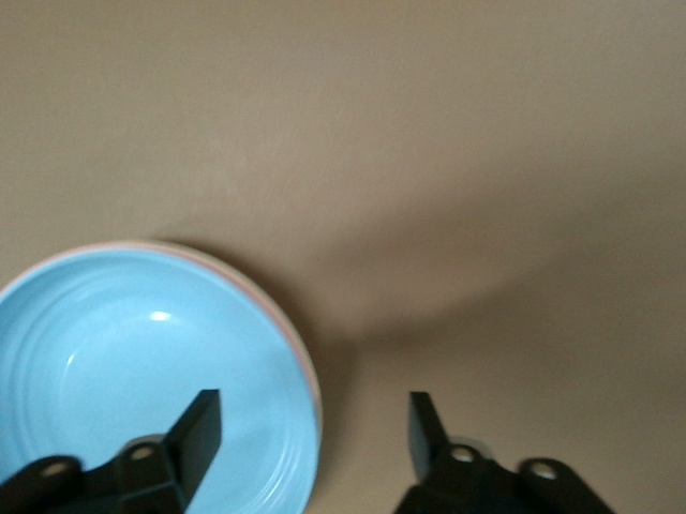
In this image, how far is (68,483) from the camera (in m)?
0.098

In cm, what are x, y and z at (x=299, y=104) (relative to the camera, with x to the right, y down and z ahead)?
(-2.6, -8.7, 23.2)

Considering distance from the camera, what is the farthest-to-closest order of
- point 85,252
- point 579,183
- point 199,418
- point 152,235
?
point 152,235, point 579,183, point 85,252, point 199,418

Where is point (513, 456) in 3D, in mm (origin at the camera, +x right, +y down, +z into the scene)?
(104, 123, 254)

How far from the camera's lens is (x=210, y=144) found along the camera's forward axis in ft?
0.783

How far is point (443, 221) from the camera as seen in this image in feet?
0.775

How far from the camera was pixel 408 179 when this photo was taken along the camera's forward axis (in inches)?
9.23

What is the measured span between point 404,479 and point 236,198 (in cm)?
20.3

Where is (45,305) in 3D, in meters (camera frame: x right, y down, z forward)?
(-0.168, 0.026, 0.230)

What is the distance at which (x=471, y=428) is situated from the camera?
0.253 meters

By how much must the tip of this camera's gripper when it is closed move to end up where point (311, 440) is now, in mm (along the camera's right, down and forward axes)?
(-8, 38, 58)

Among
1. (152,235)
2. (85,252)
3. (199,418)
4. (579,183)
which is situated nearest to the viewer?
(199,418)

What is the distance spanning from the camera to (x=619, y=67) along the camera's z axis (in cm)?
21.8

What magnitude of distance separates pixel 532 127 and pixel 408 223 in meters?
0.085

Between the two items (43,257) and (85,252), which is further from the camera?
(43,257)

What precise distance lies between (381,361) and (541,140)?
0.156 m

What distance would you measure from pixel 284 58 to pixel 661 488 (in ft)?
1.113

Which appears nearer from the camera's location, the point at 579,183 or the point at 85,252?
the point at 85,252

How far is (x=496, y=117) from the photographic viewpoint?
22.6 cm

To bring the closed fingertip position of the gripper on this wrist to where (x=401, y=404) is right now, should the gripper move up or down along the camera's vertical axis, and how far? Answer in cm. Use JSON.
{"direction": "down", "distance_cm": 3.0}

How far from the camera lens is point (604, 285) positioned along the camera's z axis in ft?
0.772

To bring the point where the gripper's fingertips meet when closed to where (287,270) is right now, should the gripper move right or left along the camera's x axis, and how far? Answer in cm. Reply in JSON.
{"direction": "left", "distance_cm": 2.4}

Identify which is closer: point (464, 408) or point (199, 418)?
point (199, 418)

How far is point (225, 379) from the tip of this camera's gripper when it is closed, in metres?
0.100

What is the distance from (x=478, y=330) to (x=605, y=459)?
0.114m

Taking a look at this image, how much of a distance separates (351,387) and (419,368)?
4.3 cm

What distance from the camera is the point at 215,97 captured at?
0.771 ft
